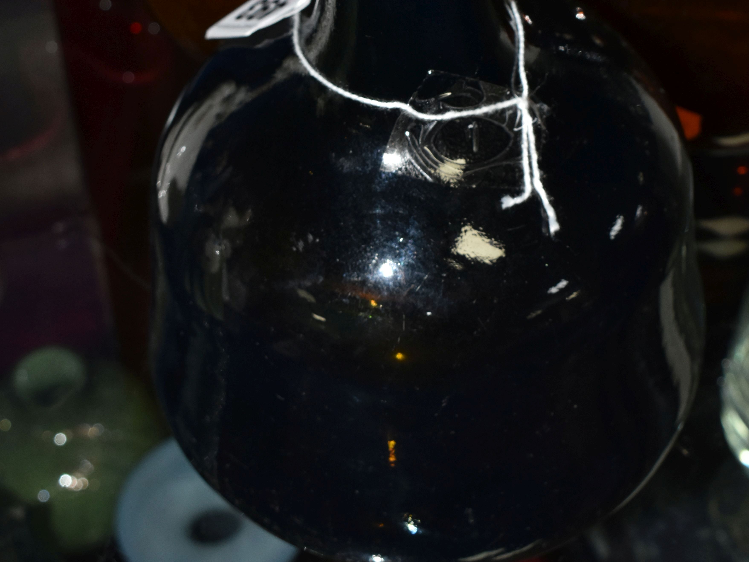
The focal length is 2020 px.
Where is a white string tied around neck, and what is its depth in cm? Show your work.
Pixel: (474, 113)
Opposite edges: (293, 26), (536, 146)
Apparent span = sqrt((536 - 293)^2 + (146 - 26)^2) = 271 px
Actual span ≈ 7.3 cm
Distance from the camera = focal length * actual span / apparent span = 2020 * 7.3 / 271 = 54.4 cm
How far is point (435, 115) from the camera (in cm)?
54.0
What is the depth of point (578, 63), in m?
0.57
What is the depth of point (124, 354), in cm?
69.0
